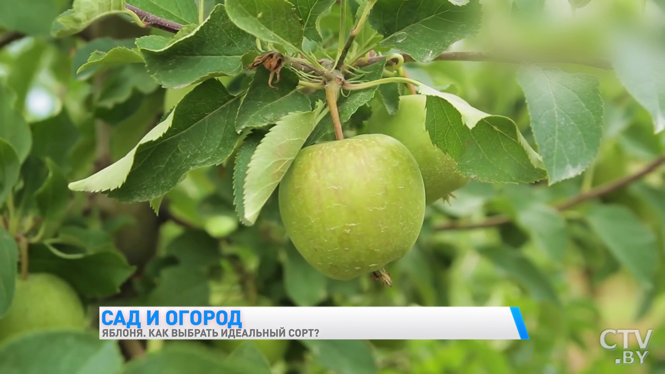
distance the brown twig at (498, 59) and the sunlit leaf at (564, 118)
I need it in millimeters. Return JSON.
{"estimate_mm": 52}

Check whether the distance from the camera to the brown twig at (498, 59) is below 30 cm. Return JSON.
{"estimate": false}

